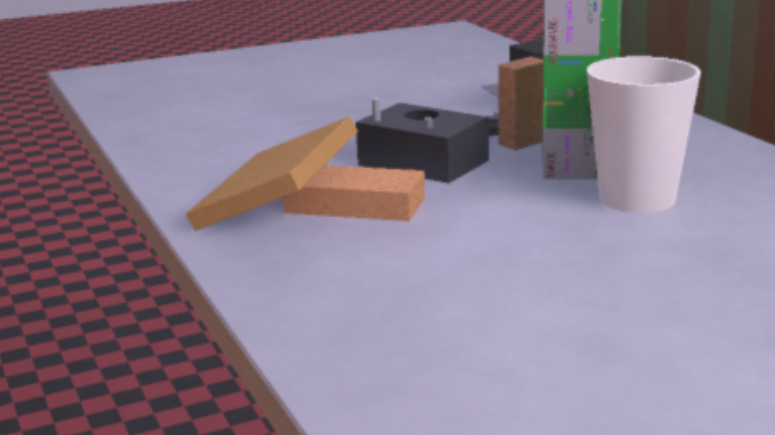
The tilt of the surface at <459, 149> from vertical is 0 deg.
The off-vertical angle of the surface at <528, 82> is 0 deg.
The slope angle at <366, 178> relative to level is 0 deg.
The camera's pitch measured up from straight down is 68 deg.
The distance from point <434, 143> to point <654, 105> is 0.205 m.
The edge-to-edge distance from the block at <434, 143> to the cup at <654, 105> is 0.121 m.
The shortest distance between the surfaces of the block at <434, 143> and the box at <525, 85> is 0.036 m.
